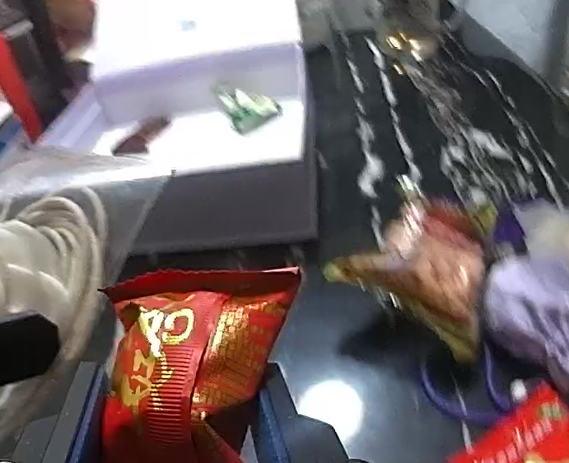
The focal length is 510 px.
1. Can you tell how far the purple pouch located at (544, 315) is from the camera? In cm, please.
About 20.5 centimetres
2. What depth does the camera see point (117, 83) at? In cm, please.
About 48.6 centimetres
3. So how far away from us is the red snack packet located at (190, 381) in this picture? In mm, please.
About 97 millimetres
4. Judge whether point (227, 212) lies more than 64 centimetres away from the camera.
No
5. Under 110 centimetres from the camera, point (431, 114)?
Yes
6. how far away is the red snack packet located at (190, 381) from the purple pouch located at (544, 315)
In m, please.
About 0.174 metres
